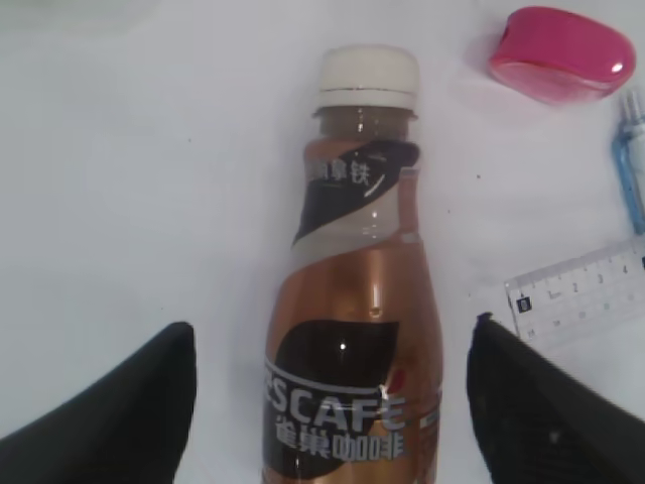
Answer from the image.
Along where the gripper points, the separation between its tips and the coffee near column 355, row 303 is 2.0cm.
